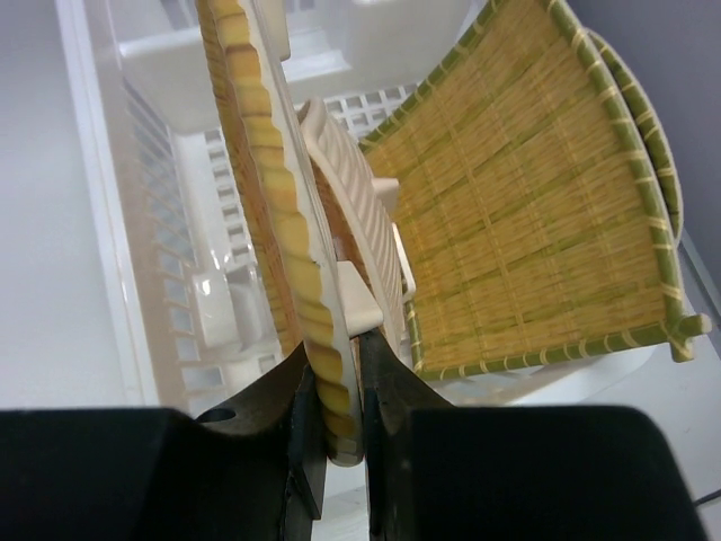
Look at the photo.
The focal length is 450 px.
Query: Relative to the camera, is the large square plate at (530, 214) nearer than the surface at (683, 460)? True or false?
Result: true
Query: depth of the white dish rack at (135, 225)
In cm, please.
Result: 26.9 cm
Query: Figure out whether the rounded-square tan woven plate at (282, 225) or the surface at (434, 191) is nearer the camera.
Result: the rounded-square tan woven plate at (282, 225)
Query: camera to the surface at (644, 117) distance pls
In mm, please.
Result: 206 mm
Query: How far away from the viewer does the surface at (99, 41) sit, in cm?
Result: 29.3 cm
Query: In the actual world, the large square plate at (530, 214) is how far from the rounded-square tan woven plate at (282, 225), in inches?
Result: 8.0 in
